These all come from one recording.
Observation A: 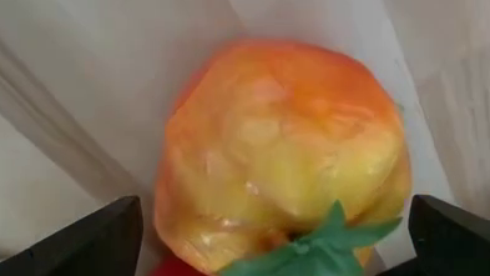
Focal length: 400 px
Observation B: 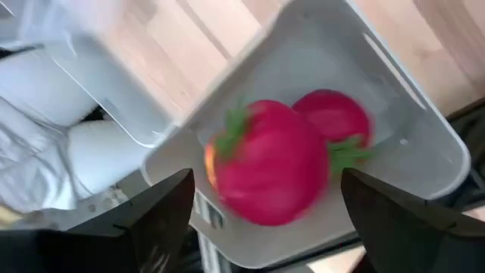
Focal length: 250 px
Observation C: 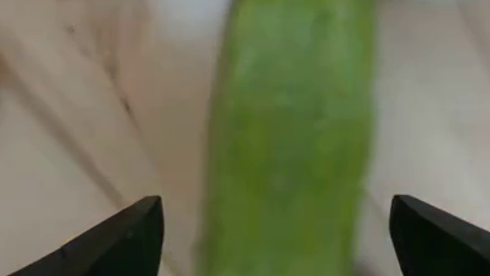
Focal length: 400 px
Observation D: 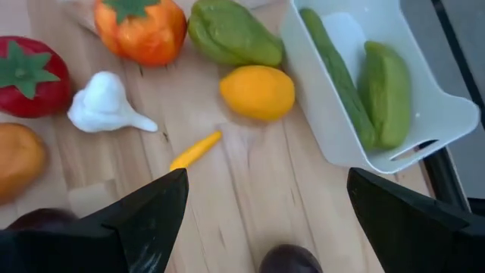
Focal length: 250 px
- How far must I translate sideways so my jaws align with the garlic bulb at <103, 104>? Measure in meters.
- I need to move sideways to line up with the garlic bulb at <103, 104>, and the move is 0.133 m left.
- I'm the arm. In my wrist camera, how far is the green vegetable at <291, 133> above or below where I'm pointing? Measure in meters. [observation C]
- In the gripper's frame, the green vegetable at <291, 133>'s up/down displacement from the approach line is 0.025 m up.
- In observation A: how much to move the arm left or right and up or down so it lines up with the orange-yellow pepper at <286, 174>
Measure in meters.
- In the plane at right angles to the fingers, the tool must move to align with the orange-yellow pepper at <286, 174> by 0.002 m right and 0.011 m up.
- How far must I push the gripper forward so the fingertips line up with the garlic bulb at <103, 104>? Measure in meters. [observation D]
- The forward distance from the fingertips along the gripper's pointing direction to the garlic bulb at <103, 104> is 0.109 m.
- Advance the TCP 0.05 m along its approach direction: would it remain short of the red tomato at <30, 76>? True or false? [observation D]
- true
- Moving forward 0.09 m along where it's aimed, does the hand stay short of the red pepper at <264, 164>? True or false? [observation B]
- false
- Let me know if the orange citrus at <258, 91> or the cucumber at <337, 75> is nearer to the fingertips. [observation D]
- Looking at the orange citrus at <258, 91> and the cucumber at <337, 75>, the one closer to the robot's fingers is the orange citrus.
